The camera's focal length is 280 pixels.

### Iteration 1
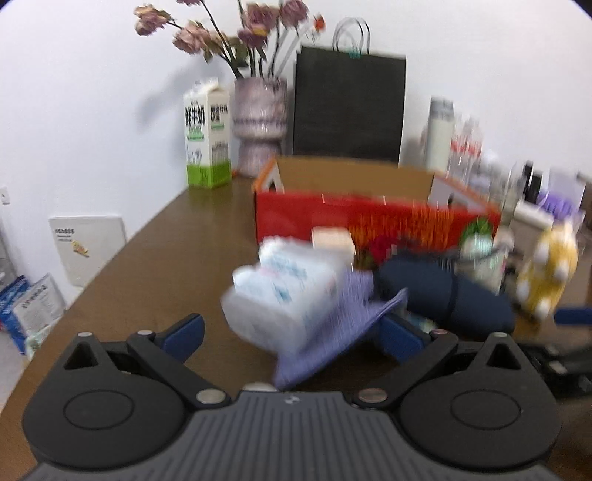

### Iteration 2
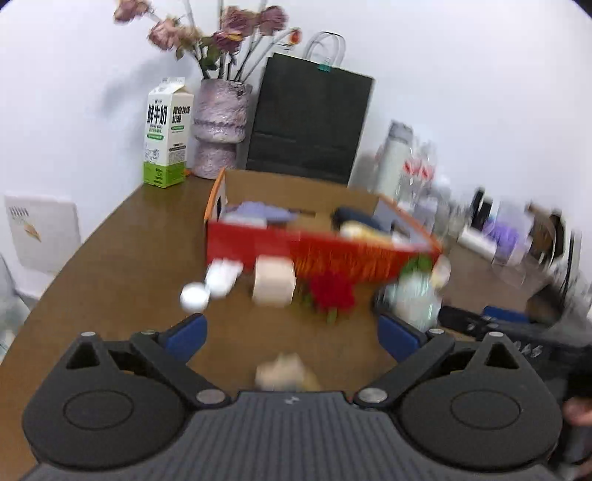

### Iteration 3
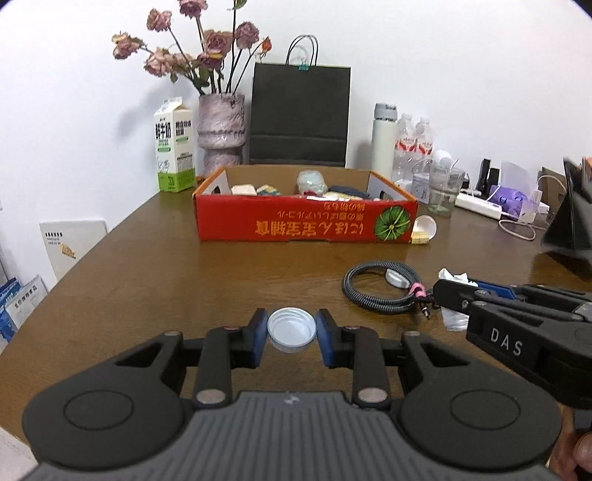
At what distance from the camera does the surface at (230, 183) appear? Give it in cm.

56.3 cm

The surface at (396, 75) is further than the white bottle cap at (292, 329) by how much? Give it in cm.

54.1 cm

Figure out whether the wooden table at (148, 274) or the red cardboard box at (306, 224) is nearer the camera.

the wooden table

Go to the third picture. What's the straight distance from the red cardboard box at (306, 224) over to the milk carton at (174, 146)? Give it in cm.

39.6 cm

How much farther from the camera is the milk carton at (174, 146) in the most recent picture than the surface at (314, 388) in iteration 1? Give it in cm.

40.1 cm

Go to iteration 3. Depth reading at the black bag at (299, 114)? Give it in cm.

63.9 cm

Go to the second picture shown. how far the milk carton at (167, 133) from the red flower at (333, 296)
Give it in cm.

43.1 cm

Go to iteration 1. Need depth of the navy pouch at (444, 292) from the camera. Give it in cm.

19.1 cm

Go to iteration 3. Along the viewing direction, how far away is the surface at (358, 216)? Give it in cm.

37.7 cm

